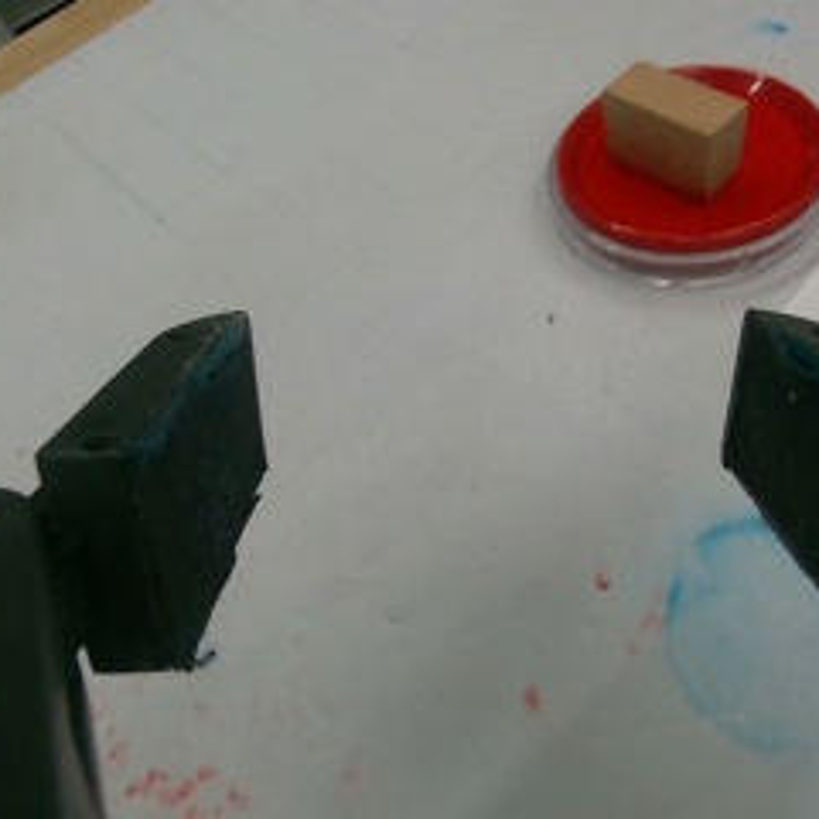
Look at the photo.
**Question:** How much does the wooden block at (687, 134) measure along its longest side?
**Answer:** Approx. 3.9 centimeters

